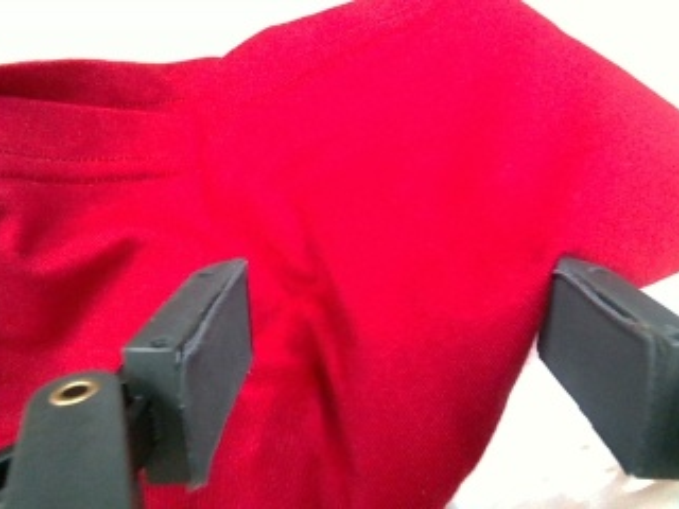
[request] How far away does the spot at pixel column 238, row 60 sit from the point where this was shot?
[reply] 15.5 cm from the camera.
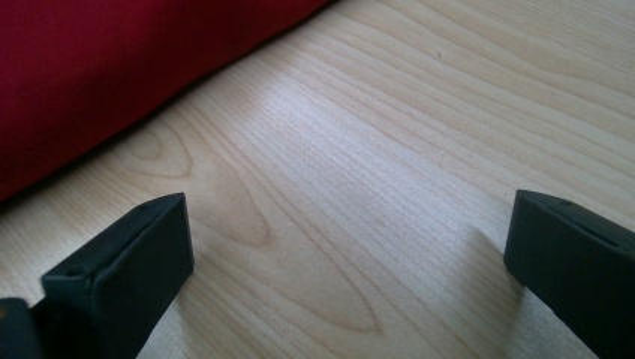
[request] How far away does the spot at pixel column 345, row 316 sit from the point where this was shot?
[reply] 8.9 cm from the camera.
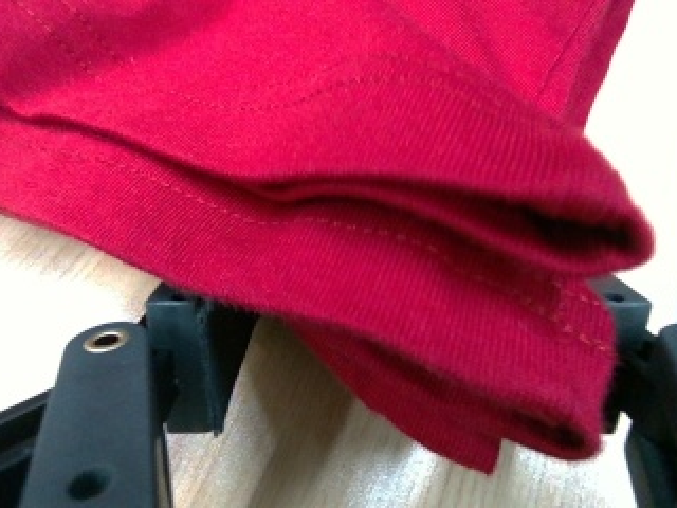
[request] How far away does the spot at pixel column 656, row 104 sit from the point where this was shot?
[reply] 14.1 cm from the camera.
